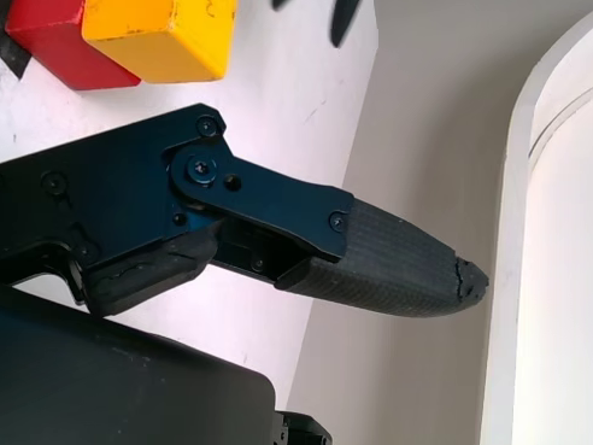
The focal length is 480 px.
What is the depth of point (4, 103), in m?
0.230
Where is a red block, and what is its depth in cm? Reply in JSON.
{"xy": [48, 4], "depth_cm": 21.2}
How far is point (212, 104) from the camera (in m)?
0.411
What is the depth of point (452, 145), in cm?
103.8
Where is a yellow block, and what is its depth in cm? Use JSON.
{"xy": [164, 24], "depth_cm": 18.8}
